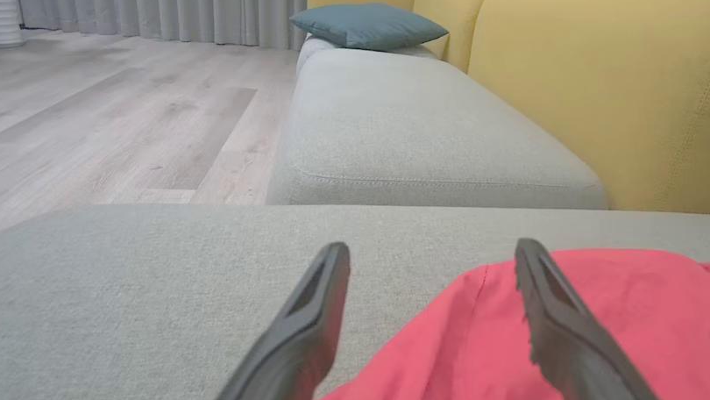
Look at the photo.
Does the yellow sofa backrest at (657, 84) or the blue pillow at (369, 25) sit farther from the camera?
The blue pillow
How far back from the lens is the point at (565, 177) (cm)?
66.5 cm
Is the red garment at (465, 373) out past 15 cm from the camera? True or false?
True
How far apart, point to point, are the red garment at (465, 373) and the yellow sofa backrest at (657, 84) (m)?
0.650 m
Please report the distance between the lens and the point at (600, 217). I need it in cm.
46.3 cm
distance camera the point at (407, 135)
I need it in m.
0.715 m
